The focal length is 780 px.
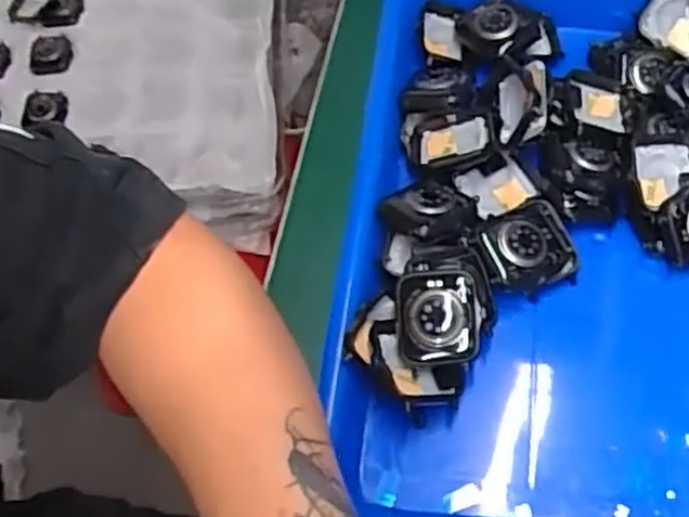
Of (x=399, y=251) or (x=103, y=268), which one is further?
(x=399, y=251)

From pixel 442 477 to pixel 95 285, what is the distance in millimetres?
165

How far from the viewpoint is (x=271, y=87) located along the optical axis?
76.4cm

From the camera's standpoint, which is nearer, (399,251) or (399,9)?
(399,251)

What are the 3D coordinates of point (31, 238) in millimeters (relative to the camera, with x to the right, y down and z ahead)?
(-119, -7, 320)

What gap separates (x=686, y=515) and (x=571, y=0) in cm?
29.6

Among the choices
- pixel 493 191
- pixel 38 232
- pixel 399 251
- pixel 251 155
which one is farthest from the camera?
pixel 251 155

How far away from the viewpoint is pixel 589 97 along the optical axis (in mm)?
417

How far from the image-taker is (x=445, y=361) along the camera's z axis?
0.341 m

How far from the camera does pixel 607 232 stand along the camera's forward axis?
0.390m

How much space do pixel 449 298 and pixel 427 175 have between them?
8.3 centimetres

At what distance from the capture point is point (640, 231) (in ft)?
1.272

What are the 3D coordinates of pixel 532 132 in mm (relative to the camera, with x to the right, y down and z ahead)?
(94, -63, 389)

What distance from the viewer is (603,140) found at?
1.296 feet

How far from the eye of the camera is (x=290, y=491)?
0.259 meters

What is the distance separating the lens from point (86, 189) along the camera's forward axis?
0.337 metres

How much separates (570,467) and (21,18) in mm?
702

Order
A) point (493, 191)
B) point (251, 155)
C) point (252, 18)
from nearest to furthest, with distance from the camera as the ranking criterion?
point (493, 191) < point (251, 155) < point (252, 18)

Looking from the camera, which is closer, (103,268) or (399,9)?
(103,268)

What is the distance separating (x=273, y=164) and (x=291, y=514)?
0.487 metres

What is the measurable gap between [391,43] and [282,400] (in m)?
0.235

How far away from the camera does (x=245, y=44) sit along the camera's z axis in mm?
797

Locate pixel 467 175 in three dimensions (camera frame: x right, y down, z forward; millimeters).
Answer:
(64, -43, 407)
